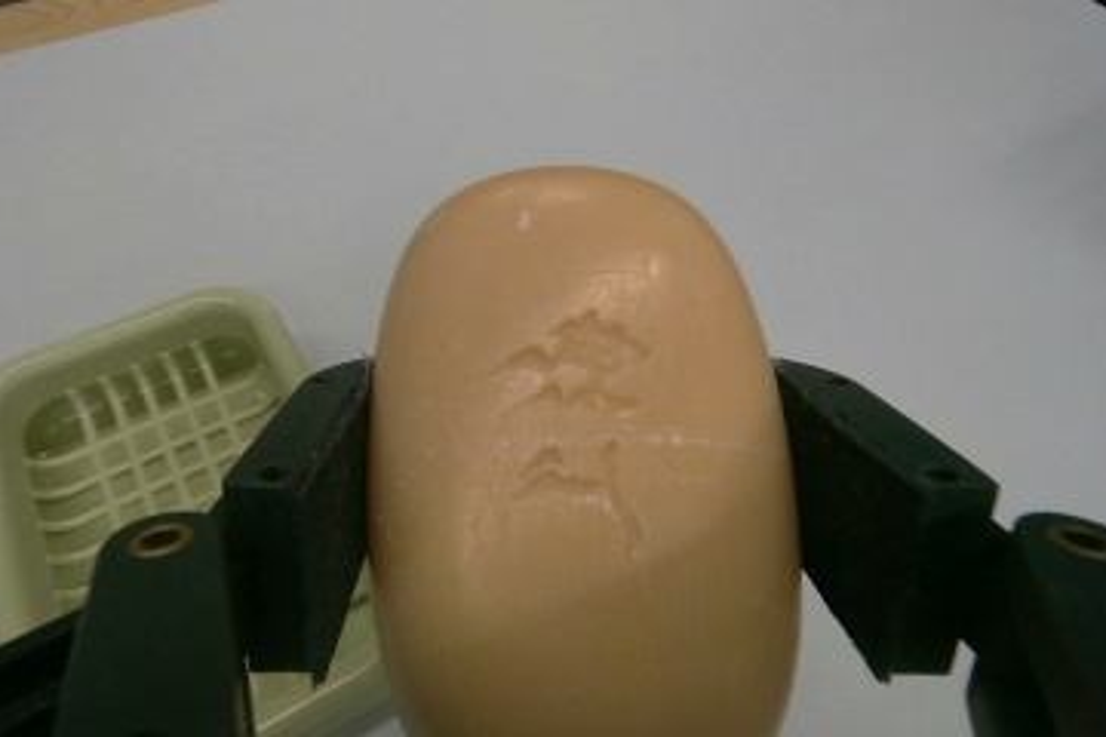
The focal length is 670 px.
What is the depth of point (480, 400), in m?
0.078
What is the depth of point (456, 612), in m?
0.071
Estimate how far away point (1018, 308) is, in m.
0.253
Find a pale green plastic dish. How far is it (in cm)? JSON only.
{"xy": [109, 425], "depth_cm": 18.8}
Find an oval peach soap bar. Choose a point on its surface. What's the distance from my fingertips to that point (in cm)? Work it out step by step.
Where the fingertips would meet: at (557, 413), depth ≈ 11.4 cm
Oval peach soap bar: at (585, 551), depth ≈ 7.1 cm
Ahead = object depth − fingertip depth = 7.1 − 11.4 = -4.3 cm
Right of the fingertips ≈ -0.1 cm
Down from the fingertips ≈ 1.2 cm
Total distance = √(ahead² + right² + down²) = √((-4.3)² + (-0.1)² + 1.2²) = 4.5 cm
